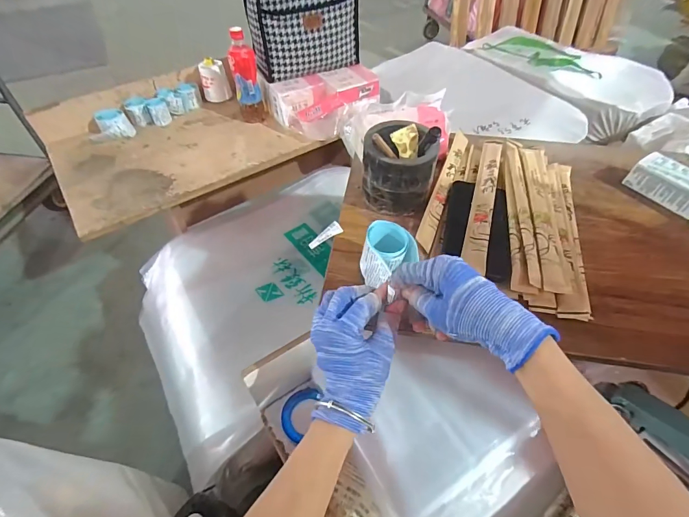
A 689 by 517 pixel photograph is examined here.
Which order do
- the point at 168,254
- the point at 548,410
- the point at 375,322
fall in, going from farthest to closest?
the point at 168,254
the point at 375,322
the point at 548,410

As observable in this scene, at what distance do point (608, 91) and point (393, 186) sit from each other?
1.45 metres

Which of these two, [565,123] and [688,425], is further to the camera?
[565,123]

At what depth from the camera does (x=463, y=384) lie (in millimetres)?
441

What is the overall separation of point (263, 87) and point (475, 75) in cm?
85.9

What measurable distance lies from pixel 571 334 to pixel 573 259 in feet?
0.32

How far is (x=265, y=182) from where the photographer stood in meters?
1.11

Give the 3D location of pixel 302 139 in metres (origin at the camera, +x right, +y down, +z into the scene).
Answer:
(-0.110, -0.313, 0.952)

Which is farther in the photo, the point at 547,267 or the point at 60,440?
the point at 60,440

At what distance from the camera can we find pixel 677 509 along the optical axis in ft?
0.66

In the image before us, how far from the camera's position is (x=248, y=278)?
0.78 metres

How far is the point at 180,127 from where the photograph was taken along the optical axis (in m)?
1.02

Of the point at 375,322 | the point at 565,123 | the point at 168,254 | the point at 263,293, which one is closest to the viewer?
the point at 375,322

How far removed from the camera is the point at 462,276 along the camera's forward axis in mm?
306

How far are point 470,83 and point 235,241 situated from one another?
108.3 centimetres

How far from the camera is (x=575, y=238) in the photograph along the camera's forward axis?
46.3 centimetres

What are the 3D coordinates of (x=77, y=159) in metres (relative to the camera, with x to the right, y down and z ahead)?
(-0.682, -0.253, 0.926)

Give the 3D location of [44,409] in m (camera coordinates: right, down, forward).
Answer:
(-0.799, 0.402, 0.966)

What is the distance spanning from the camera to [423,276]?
1.067ft

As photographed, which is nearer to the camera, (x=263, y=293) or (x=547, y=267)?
(x=547, y=267)

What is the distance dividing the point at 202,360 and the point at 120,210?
0.36 meters

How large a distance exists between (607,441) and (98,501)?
0.58 metres

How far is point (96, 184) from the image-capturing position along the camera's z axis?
33.81 inches
